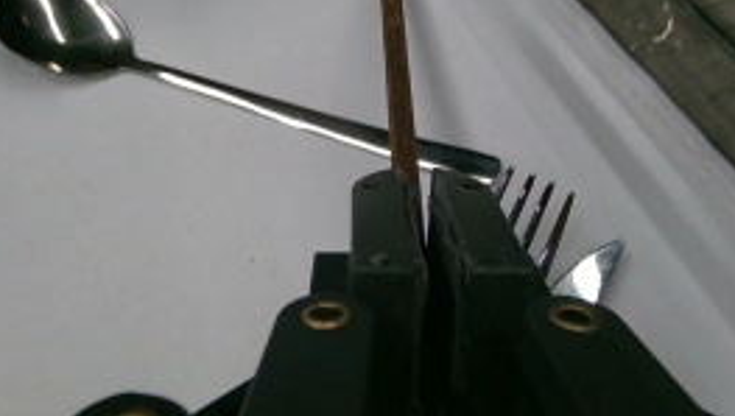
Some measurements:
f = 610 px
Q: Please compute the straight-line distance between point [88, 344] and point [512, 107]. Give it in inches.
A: approximately 5.5 in
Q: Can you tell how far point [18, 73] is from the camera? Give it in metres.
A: approximately 0.211 m
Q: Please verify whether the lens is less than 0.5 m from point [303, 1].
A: yes
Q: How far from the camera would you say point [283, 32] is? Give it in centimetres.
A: approximately 21.1 cm
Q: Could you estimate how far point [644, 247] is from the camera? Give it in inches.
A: approximately 6.4 in
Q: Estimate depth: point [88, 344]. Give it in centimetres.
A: approximately 16.1 cm
